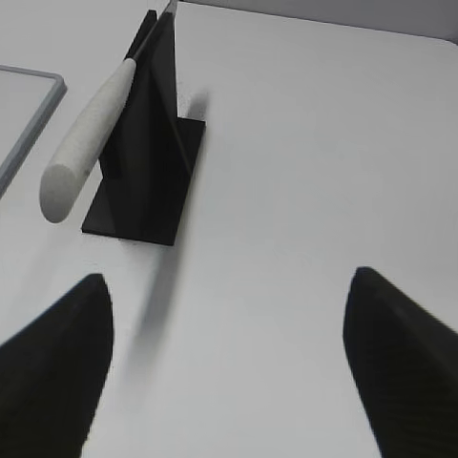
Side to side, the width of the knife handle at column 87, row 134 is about 2.0 centimeters.
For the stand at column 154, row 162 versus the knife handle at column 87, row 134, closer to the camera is the knife handle.
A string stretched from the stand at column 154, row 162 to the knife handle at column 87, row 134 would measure 14.6 centimeters.
